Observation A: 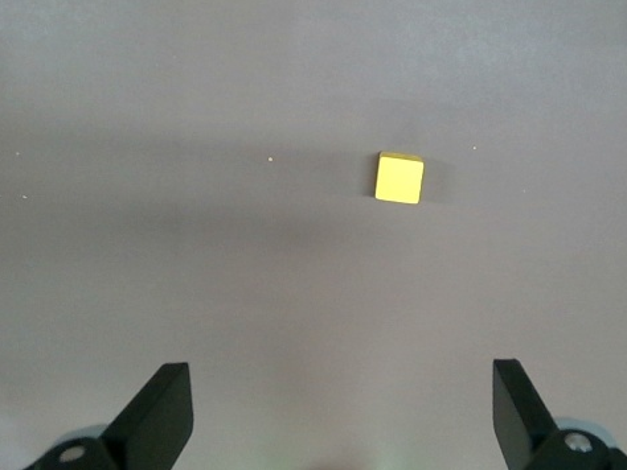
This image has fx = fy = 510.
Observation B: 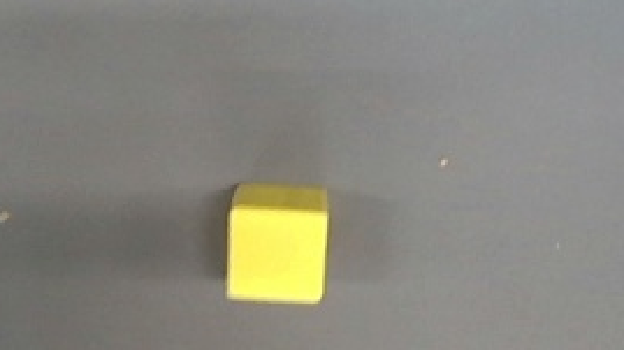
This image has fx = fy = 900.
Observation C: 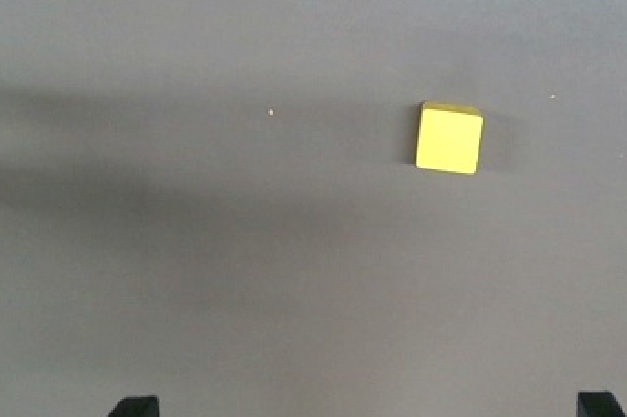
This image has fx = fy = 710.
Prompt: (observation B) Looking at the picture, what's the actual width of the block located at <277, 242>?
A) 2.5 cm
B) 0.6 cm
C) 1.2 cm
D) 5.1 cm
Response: D

